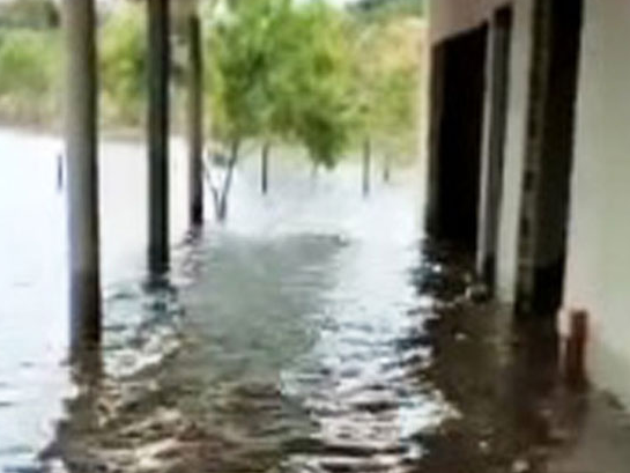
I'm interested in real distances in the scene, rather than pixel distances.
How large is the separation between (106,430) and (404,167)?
89.7 ft

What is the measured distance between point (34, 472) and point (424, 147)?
49.0ft

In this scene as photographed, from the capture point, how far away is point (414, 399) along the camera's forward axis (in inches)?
380

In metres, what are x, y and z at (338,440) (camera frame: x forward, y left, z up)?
(8.59, -0.14, -1.20)

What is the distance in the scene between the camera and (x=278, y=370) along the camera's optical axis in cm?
1065

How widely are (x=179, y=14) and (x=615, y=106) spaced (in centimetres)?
1098

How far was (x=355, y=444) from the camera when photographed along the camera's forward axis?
27.8 ft

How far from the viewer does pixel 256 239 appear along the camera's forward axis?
1997 centimetres

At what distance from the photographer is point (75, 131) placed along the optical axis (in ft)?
37.8

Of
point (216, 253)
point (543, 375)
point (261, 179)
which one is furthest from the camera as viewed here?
point (261, 179)

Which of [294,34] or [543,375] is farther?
[294,34]

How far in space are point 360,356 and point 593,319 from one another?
1.84 metres

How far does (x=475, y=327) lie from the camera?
12.6 m

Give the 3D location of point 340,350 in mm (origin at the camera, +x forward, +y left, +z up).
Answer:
(11447, -199, -897)

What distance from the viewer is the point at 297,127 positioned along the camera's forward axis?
85.5 ft

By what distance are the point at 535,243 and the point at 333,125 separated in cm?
1370

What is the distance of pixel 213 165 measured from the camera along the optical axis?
27.7 metres

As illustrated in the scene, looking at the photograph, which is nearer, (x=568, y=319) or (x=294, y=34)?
(x=568, y=319)

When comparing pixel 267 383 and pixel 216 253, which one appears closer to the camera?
pixel 267 383

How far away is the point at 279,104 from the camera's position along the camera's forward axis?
82.8ft

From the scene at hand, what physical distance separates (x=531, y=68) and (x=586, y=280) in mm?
2694

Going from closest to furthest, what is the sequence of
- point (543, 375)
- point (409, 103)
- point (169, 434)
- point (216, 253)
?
point (169, 434) → point (543, 375) → point (216, 253) → point (409, 103)

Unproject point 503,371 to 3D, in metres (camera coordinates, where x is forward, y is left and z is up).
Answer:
(10.66, -1.37, -0.98)
